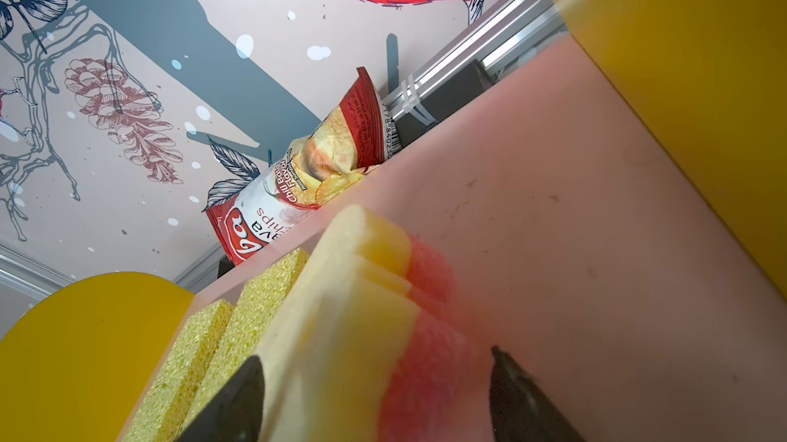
If you cut the picture in two and binned the half without the yellow sponge near [157, 424], which half, right or left, did you bin?
Answer:
Right.
If the gripper must avoid moving toward the yellow sponge near [157, 424], should it shift right or left in the camera image?
Answer:
Right.
